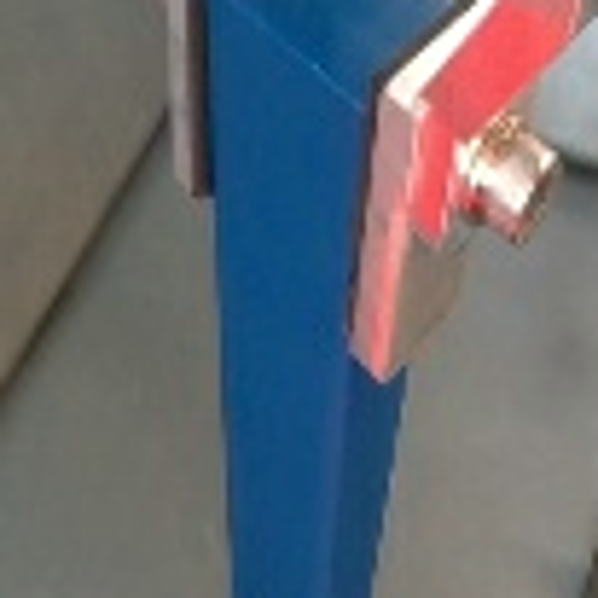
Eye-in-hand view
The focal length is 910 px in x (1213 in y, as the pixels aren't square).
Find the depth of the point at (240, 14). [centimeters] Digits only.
13

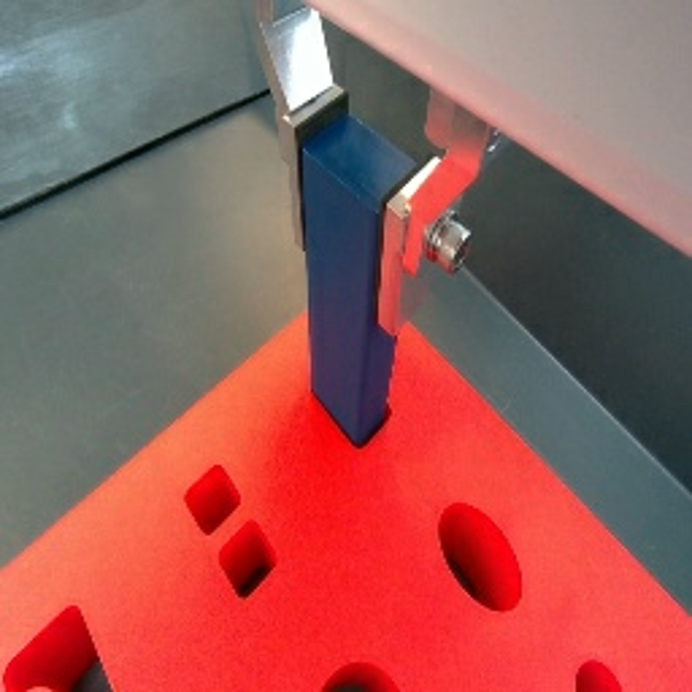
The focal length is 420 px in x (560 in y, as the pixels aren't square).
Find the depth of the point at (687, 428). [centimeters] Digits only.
24

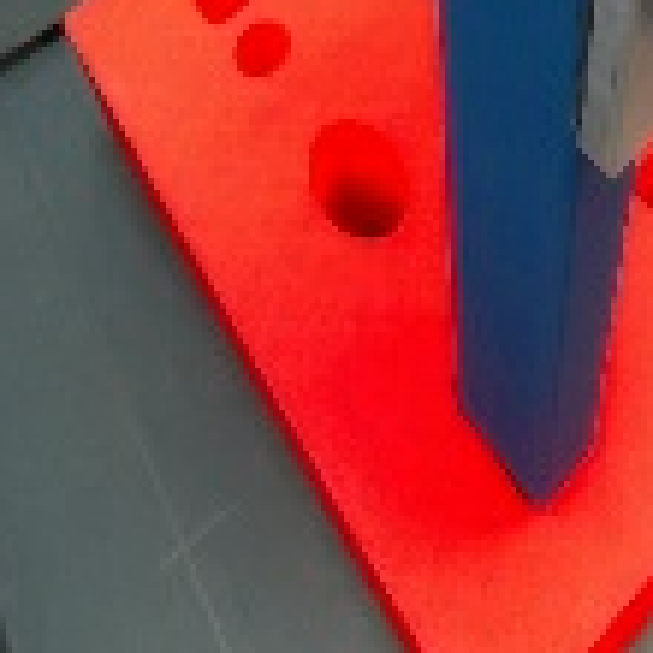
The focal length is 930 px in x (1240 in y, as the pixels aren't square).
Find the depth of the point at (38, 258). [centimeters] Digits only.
35

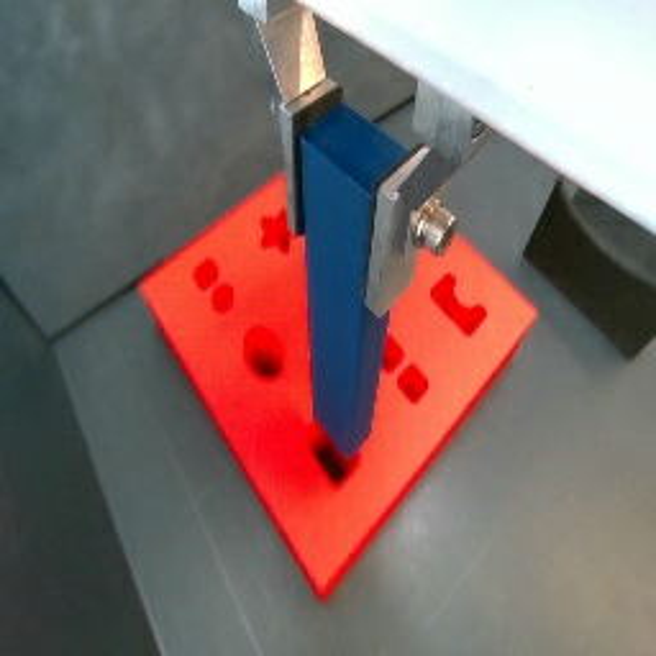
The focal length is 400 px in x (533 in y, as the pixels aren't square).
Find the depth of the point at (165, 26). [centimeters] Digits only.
37

